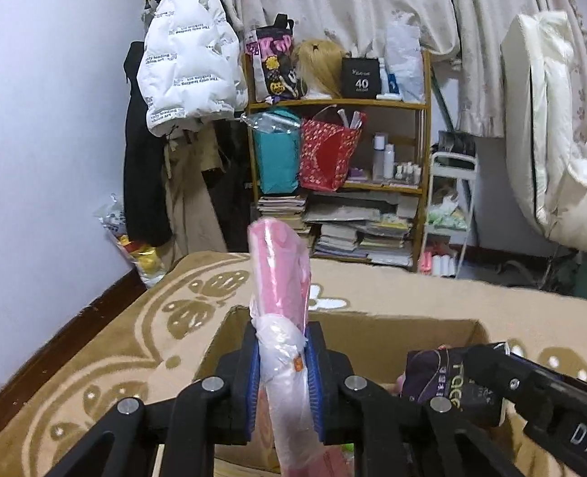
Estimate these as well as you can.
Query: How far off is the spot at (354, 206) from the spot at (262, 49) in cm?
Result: approx. 72.9 centimetres
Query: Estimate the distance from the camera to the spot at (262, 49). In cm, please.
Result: approx. 83.6 centimetres
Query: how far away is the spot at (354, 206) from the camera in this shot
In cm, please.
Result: approx. 114.4 centimetres
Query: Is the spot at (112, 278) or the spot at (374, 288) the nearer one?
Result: the spot at (374, 288)
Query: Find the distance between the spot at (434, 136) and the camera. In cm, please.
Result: approx. 110.3 centimetres
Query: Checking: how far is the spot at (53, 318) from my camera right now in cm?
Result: approx. 77.4 centimetres
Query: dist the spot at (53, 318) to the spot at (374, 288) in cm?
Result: approx. 116.6 centimetres
